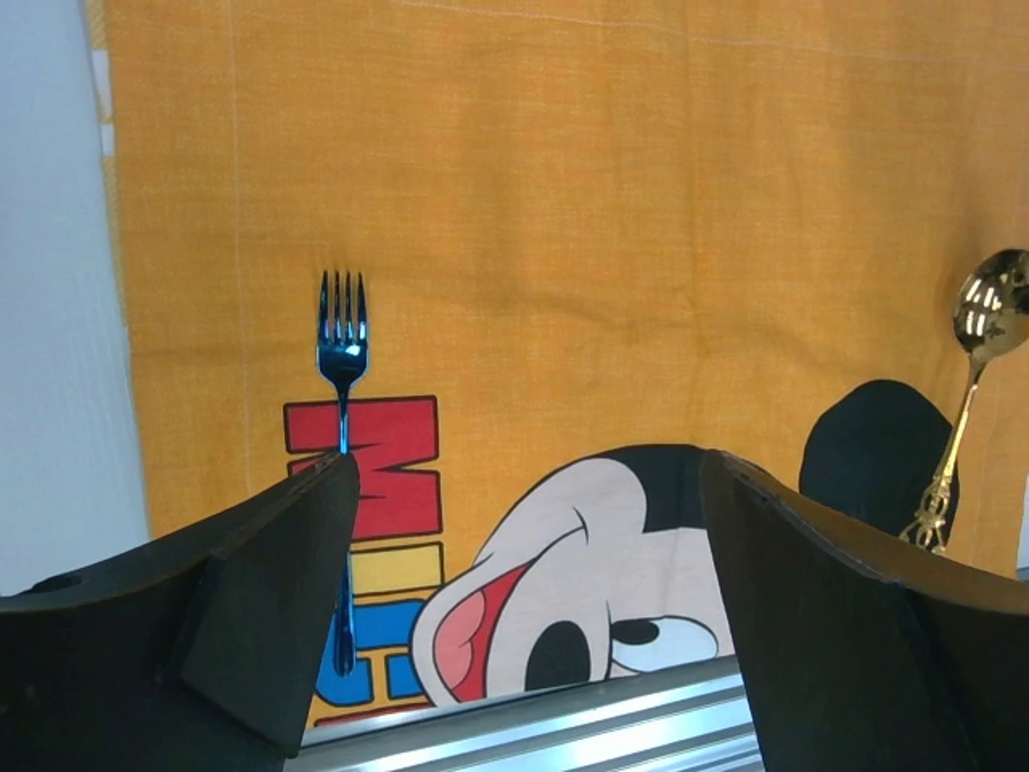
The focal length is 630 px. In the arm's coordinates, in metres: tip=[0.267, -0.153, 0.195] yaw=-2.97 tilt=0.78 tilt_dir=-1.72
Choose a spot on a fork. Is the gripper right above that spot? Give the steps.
Fork: at (341, 333)
Going straight down, the gripper lands at: (426, 380)
Error right in the image: about -0.040 m
Error up in the image: about 0.024 m
Image right, in the arm's axes = (cos(yaw), sin(yaw)) = (cos(-2.97), sin(-2.97)) = (-0.985, -0.171)
Image up, in the arm's axes = (-sin(yaw), cos(yaw)) = (0.171, -0.985)
Move = error right * image right + error up * image up = -0.040 * (-0.985, -0.171) + 0.024 * (0.171, -0.985) = (0.044, -0.017) m
Target = tip + move = (0.267, -0.153) + (0.044, -0.017) = (0.311, -0.170) m
Distance to move = sqrt(0.044^2 + (-0.017)^2) = 0.047 m
Lined up (within 0.02 m)? 0.047 >= 0.02, so no
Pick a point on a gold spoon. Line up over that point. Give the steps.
Gold spoon: at (991, 309)
Going straight down, the gripper lands at: (426, 380)
Error right in the image: about 0.337 m
Error up in the image: about 0.033 m
Image right, in the arm's axes = (cos(yaw), sin(yaw)) = (cos(-2.97), sin(-2.97)) = (-0.985, -0.171)
Image up, in the arm's axes = (-sin(yaw), cos(yaw)) = (0.171, -0.985)
Move = error right * image right + error up * image up = 0.337 * (-0.985, -0.171) + 0.033 * (0.171, -0.985) = (-0.326, -0.090) m
Target = tip + move = (0.267, -0.153) + (-0.326, -0.090) = (-0.059, -0.243) m
Distance to move = sqrt((-0.326)^2 + (-0.090)^2) = 0.338 m
Lined up already (within 0.02 m)? 0.338 >= 0.02, so no
